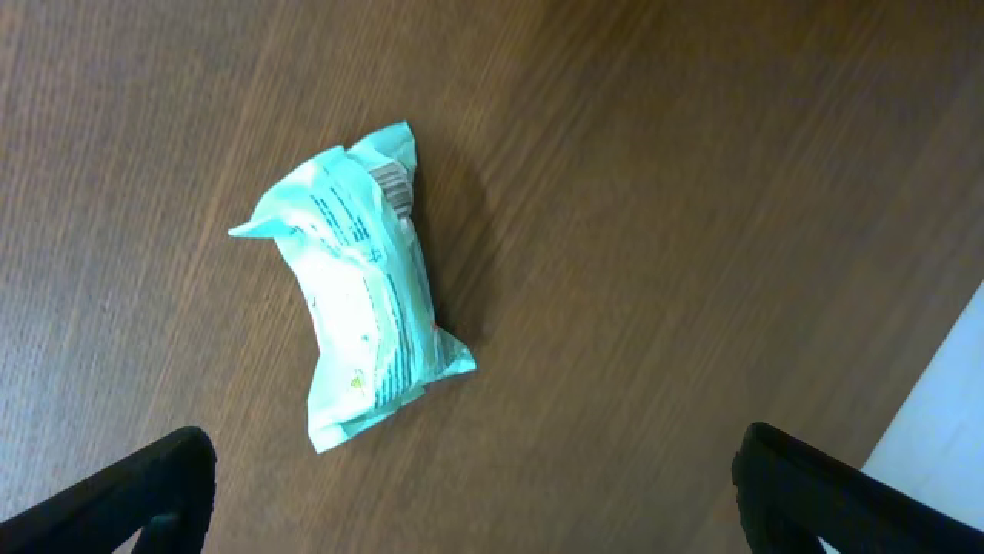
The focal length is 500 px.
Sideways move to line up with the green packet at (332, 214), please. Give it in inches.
Left by 2.3 in

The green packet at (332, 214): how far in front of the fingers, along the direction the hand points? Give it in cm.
10.4 cm

